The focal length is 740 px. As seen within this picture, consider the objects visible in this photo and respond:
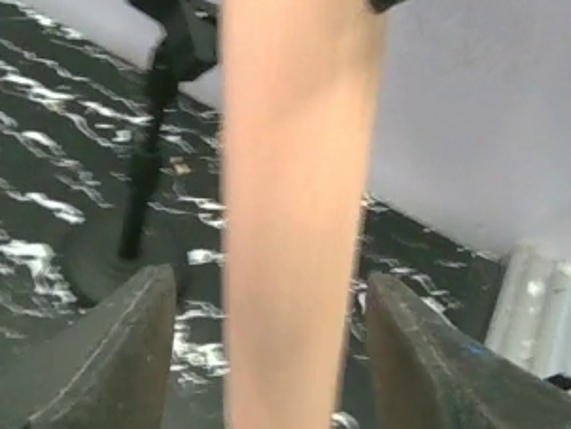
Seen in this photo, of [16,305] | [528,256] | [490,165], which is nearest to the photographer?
[16,305]

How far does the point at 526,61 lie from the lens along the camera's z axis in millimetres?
626

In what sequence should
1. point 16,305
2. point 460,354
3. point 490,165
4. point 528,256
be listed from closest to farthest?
point 460,354, point 16,305, point 490,165, point 528,256

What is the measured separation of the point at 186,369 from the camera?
0.586 m

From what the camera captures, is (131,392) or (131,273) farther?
(131,273)

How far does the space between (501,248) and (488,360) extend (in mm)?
703

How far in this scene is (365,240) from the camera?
72.3 centimetres

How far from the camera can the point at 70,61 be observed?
0.760 metres

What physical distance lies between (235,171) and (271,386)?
0.199ft

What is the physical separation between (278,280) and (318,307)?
13 mm

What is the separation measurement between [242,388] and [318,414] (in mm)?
22

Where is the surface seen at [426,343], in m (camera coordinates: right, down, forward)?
(0.019, 0.018, 0.103)

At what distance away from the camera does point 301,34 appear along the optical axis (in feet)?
0.444

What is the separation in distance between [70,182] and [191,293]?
15.3cm

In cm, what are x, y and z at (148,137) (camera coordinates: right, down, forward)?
(-9.4, -5.3, 50.5)

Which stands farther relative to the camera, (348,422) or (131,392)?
(348,422)

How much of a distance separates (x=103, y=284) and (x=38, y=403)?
52.8 cm

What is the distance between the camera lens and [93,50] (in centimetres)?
78.0

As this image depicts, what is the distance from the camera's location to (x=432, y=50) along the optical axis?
65.4 centimetres

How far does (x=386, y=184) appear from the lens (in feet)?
2.517

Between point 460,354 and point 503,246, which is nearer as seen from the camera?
point 460,354

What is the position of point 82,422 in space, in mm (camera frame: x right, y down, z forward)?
(-22, 23, 81)

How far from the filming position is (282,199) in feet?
0.513
